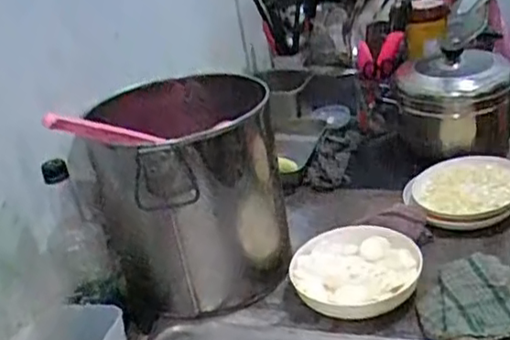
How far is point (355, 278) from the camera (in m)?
0.884
